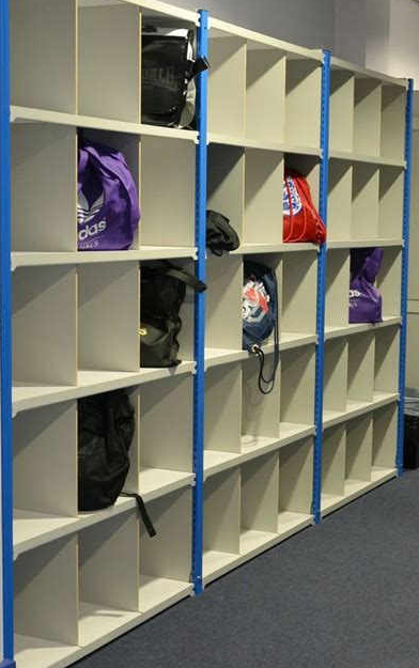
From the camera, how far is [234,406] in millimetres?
4119

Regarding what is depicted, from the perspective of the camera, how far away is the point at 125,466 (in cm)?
338

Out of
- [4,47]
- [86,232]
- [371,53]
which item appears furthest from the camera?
[371,53]

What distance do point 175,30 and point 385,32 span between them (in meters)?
2.98

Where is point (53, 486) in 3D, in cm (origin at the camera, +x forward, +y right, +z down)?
(318, -48, 47)

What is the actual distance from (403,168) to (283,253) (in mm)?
1223

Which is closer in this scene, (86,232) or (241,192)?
(86,232)

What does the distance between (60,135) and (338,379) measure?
242cm

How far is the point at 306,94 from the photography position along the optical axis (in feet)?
15.0

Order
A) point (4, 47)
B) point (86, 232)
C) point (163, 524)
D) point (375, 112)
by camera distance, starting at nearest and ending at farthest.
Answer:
point (4, 47)
point (86, 232)
point (163, 524)
point (375, 112)

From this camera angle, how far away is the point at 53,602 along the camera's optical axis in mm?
3233

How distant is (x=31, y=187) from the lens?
3100mm

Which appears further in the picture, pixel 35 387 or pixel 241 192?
pixel 241 192

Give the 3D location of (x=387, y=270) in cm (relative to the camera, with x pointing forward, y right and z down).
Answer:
(560, 97, -34)

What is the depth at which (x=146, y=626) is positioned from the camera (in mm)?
3569

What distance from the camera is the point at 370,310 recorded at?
522 cm

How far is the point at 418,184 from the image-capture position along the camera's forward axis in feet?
20.2

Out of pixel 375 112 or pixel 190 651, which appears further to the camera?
pixel 375 112

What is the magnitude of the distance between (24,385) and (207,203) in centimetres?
132

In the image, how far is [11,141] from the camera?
10.3ft

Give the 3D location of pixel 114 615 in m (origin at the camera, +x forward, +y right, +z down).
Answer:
(3.51, -0.32, 0.95)

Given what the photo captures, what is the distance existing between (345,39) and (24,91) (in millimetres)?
3404

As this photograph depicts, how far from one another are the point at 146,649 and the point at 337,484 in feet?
6.32
